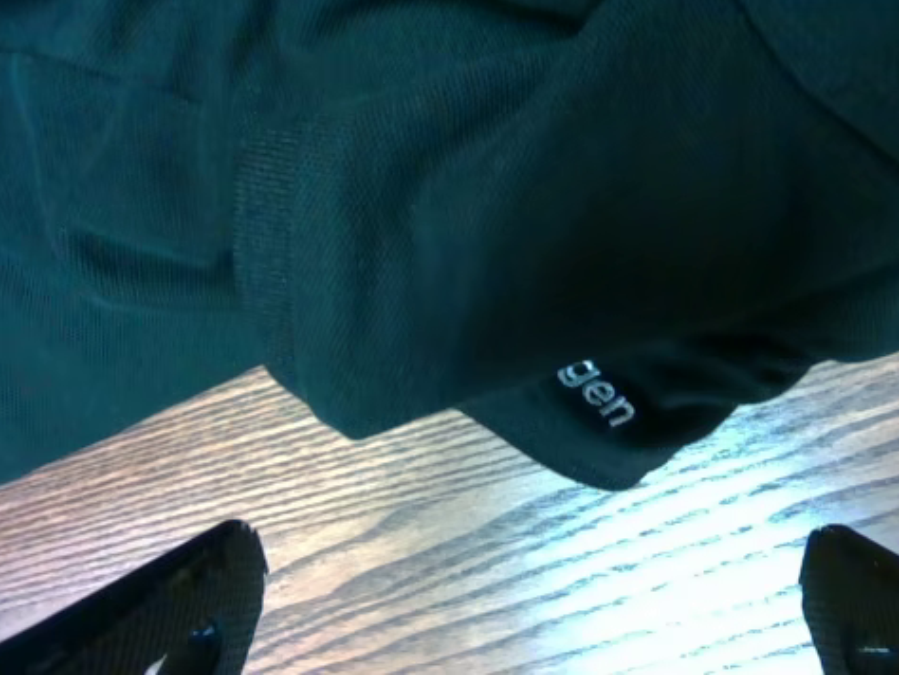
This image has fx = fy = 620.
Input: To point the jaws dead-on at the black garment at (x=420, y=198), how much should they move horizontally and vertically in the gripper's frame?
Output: left 2.2 cm, up 4.4 cm
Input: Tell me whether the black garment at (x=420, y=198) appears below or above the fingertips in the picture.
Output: above
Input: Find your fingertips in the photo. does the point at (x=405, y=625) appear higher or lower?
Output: lower
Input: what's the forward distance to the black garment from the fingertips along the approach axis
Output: 5.1 cm
